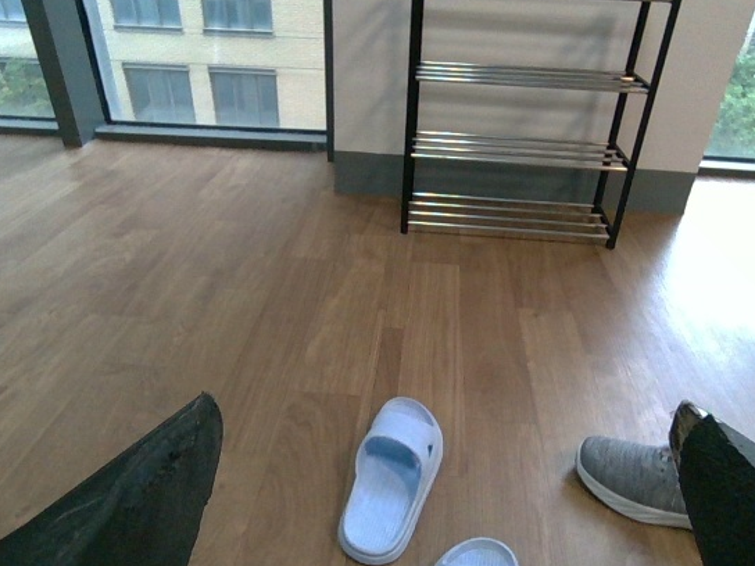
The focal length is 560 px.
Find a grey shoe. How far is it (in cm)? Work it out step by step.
Pixel: (632, 476)
Endpoints: (629, 516), (641, 445)
Apparent span = sqrt((641 - 629)^2 + (516 - 445)^2) = 72 px
Physical span ≈ 8.9 cm
Distance from the camera = focal length * physical span / apparent span = 560 * 8.9 / 72 = 69.2 cm
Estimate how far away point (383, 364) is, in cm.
90.0
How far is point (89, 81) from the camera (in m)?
1.81
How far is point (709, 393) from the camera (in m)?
0.85
